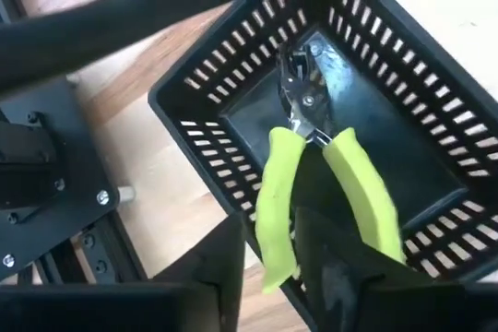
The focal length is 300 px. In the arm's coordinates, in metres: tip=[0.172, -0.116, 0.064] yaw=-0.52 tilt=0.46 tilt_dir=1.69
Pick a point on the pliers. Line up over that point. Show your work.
Pliers: at (282, 174)
Where the gripper would land: (283, 213)
Gap right in the image ≈ -0.001 m
Gap up in the image ≈ 0.016 m
Image right, in the arm's axes = (cos(yaw), sin(yaw)) = (cos(-0.52), sin(-0.52)) = (0.868, -0.497)
Image up, in the arm's axes = (-sin(yaw), cos(yaw)) = (0.497, 0.868)
Move = gap right × image right + gap up × image up = -0.001 × (0.868, -0.497) + 0.016 × (0.497, 0.868) = (0.007, 0.014) m
Target = tip + move = (0.172, -0.116) + (0.007, 0.014) = (0.179, -0.102) m
Distance to move = √(0.007² + 0.014²) = 0.016 m
Already lined up (within 0.02 m)? 0.016 < 0.02, so yes
